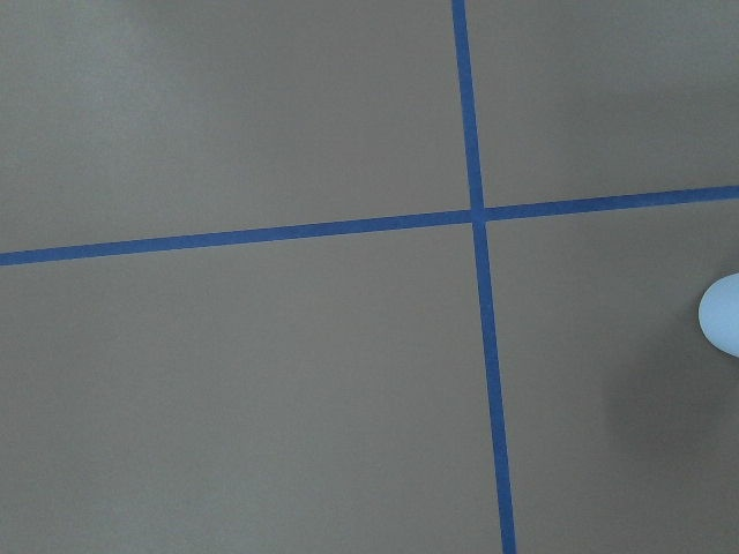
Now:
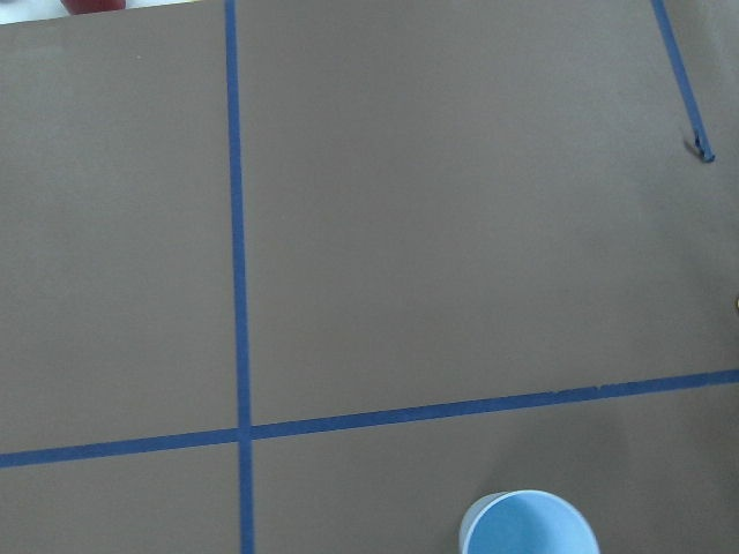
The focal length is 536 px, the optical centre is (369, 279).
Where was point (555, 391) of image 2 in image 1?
out of view
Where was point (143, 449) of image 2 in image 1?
[381, 229]
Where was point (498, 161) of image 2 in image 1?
out of view
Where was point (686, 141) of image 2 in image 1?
out of view
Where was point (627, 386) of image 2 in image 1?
out of view
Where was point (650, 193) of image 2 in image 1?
out of view
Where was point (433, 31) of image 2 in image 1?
out of view
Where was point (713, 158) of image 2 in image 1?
out of view
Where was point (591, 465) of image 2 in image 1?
out of view
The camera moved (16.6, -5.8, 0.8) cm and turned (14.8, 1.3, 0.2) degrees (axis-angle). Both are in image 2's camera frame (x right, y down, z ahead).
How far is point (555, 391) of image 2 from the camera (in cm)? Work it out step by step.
In image 1: out of view, so can't triangulate
Depth by eye ≈ 40.5 cm
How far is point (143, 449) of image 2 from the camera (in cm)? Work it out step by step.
In image 1: (381, 229)
Lens distortion: small
Without the rotation = (381, 229) rotated by (-14.8, -1.3, -0.2) degrees = (369, 368)
Parallax in x = 369 − 143 = 226 px
Pixels from centre = 369 − 369 = 0 px
Depth = (focal length × move right − pixels from centre × move ahead) ÷ parallax = (536 × 16.6 − 0 × 0.8) ÷ 226 = (8897.6 − 0) ÷ 226 = 8897.6 ÷ 226 = 39.4 cm
